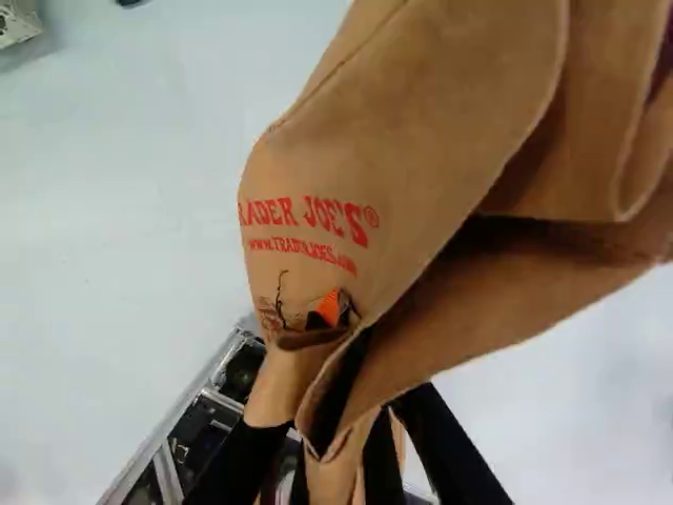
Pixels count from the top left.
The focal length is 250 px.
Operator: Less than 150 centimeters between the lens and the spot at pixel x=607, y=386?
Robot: yes
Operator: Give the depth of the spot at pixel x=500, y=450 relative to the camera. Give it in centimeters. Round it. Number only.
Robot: 87
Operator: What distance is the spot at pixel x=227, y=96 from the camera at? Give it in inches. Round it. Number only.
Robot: 23
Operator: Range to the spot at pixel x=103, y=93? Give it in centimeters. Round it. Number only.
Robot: 58
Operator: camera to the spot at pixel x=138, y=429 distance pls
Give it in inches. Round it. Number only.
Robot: 30
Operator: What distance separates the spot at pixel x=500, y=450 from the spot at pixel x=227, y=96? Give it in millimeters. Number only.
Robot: 1376
